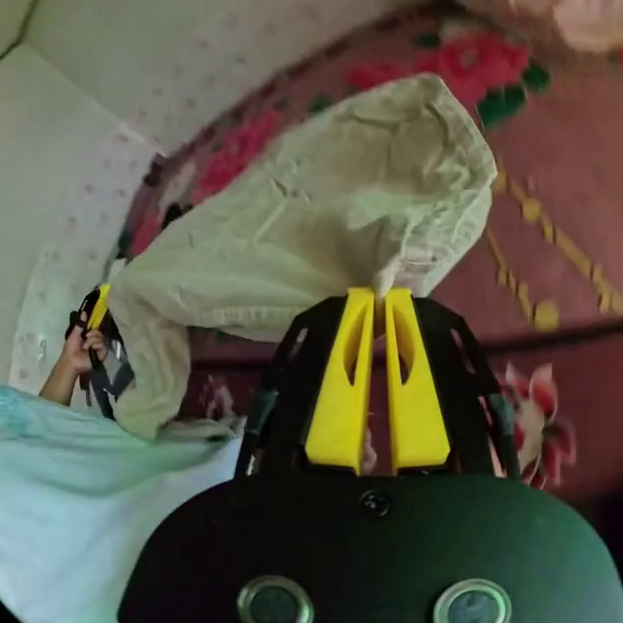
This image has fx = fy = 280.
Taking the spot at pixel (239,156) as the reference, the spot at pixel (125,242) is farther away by 0.761 metres.
